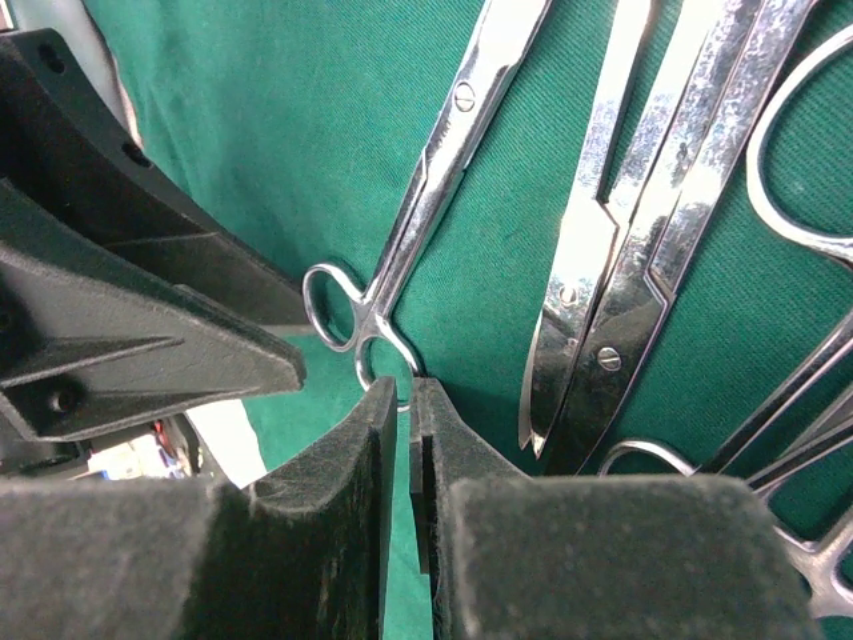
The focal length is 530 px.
Prompt: Sweeping across the picture rightward, which of the scissors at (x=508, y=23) or the thin silver instrument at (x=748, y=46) gets touched first?
Response: the scissors

Prompt: Sweeping the scissors closer to the thin silver instrument: fingers go on which side of the scissors, right or left, in the camera view?
Response: left

